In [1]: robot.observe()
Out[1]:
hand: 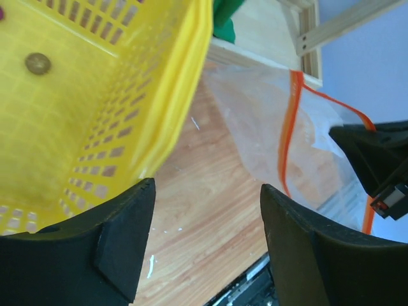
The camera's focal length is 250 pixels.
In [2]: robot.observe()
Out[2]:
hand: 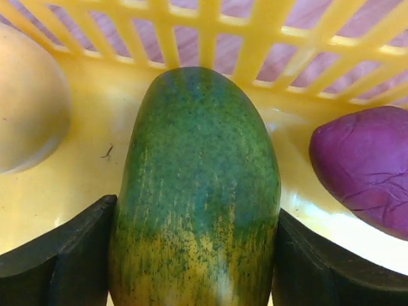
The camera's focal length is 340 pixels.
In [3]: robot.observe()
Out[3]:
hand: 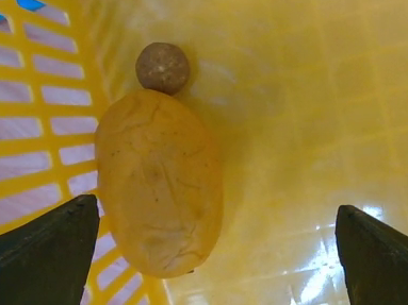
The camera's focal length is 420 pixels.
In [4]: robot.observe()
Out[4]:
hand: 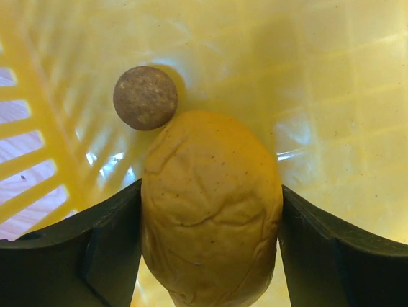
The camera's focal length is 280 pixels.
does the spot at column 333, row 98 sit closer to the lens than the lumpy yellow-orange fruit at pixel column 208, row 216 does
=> No
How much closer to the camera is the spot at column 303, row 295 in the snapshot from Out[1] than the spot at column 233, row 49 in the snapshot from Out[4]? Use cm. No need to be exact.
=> 5
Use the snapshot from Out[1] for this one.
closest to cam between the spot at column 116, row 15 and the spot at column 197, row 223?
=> spot at column 116, row 15
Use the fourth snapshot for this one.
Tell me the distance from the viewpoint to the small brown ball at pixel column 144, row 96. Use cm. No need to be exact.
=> 12
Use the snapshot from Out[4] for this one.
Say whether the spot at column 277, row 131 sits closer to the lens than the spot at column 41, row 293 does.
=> No
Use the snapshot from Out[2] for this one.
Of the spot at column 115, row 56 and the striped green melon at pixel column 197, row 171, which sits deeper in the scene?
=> spot at column 115, row 56
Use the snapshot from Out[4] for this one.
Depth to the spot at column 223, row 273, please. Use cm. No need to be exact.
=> 11
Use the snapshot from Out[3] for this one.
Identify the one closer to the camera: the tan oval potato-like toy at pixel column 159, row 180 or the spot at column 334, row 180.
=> tan oval potato-like toy at pixel column 159, row 180
